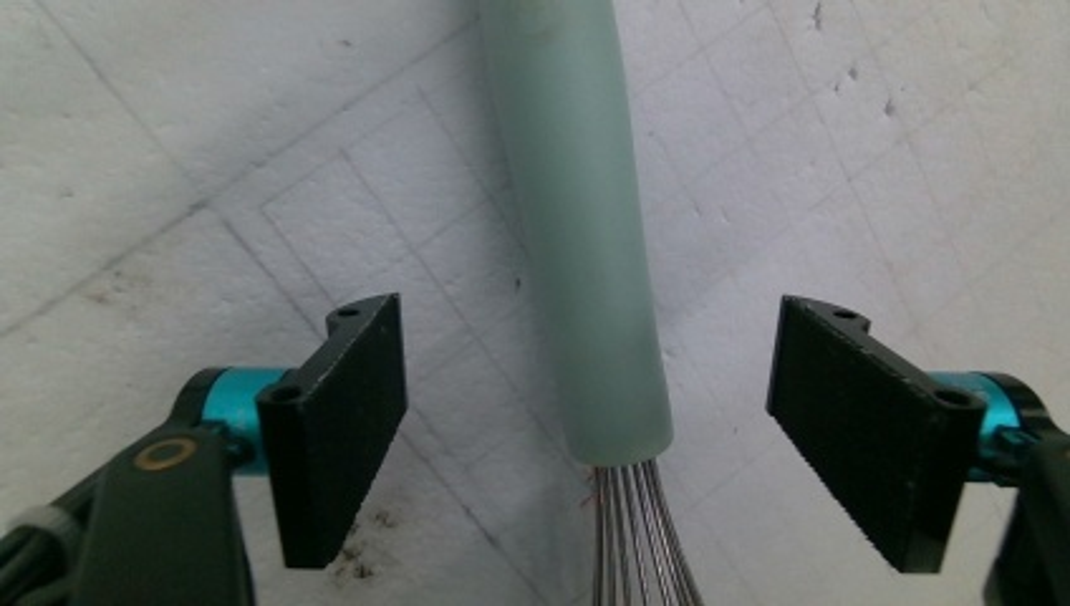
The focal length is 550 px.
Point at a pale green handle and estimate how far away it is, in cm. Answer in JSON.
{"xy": [551, 36], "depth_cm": 9.3}
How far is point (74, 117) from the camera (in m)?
0.096
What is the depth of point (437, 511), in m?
0.125
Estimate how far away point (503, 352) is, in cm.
12.2
